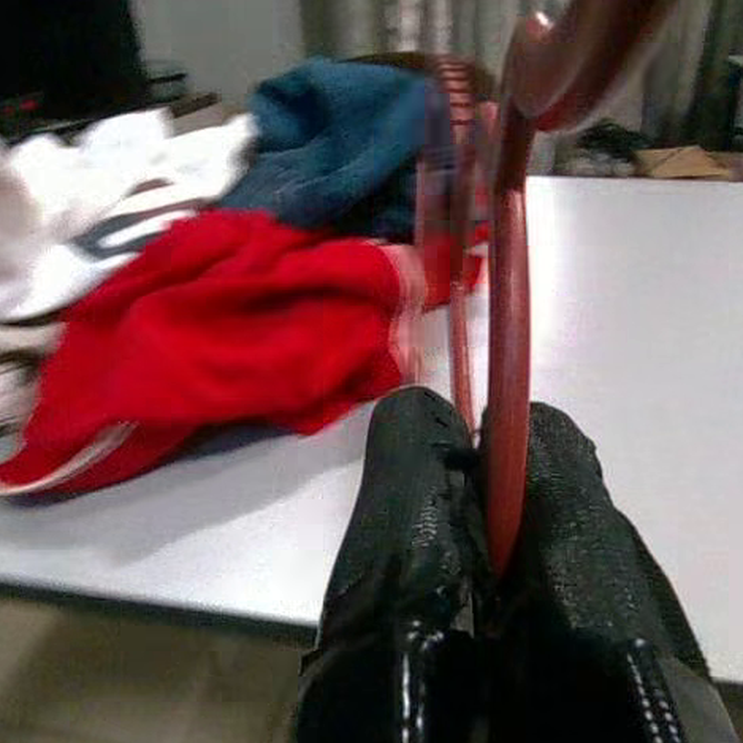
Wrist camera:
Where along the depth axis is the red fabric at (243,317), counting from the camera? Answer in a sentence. The z-distance from the camera to the red fabric at (243,317) is 31.5 centimetres.
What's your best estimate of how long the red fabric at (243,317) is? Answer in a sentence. The length of the red fabric at (243,317) is about 18.6 centimetres.
